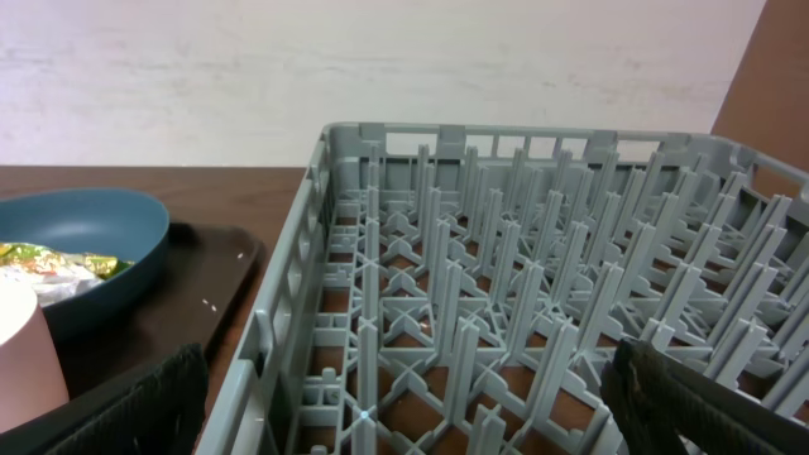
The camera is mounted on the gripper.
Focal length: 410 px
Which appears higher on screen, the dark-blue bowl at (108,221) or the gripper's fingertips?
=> The dark-blue bowl at (108,221)
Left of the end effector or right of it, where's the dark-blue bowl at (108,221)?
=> left
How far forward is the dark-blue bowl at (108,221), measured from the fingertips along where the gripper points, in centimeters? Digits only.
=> 29.9
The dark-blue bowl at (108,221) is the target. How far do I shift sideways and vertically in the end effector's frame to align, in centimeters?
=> 29.6 to the left / 9.5 down
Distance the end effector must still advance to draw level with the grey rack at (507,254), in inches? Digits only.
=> 8.1
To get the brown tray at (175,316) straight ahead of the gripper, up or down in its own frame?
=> down
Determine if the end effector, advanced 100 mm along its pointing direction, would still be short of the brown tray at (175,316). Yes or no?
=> Yes
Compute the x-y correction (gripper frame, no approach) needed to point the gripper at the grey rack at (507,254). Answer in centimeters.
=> 8.1 to the right / 8.0 down
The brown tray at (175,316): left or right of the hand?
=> left
